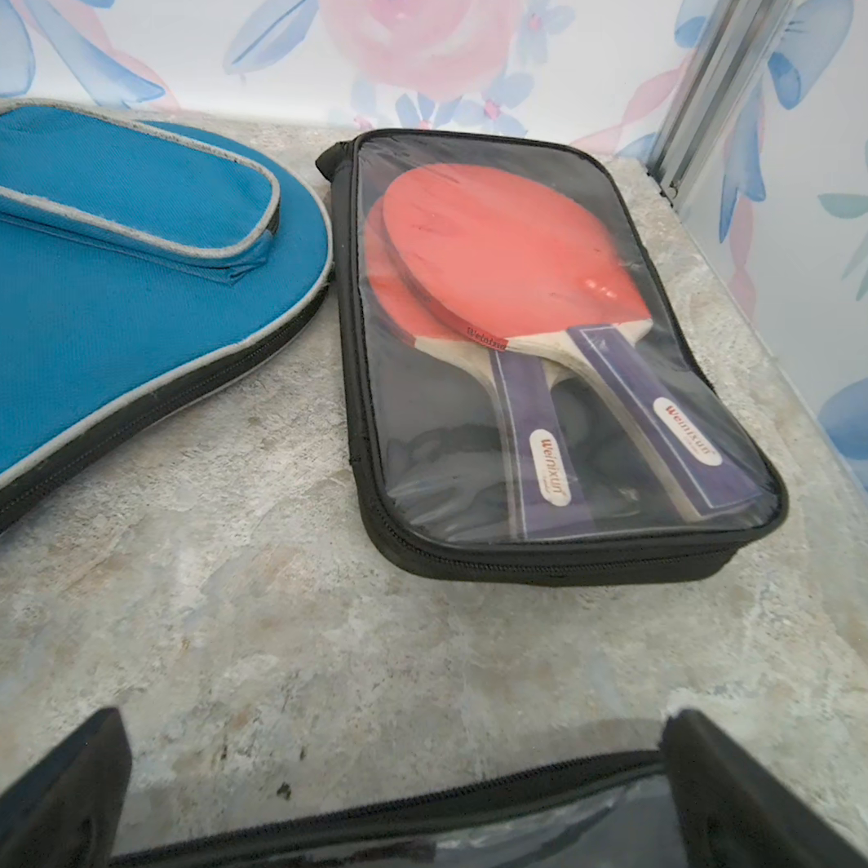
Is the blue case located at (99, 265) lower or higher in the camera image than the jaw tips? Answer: In the camera image, the blue case located at (99, 265) appears higher than the jaw tips.
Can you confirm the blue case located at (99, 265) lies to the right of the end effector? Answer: No.
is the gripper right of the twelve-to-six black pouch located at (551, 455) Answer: No.
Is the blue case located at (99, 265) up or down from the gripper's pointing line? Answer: The gripper should go up.
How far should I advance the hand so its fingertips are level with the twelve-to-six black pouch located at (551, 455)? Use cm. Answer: 12.6 centimetres along the approach axis.
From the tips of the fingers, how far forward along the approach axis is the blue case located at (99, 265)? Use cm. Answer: The blue case located at (99, 265): 19.0 centimetres.
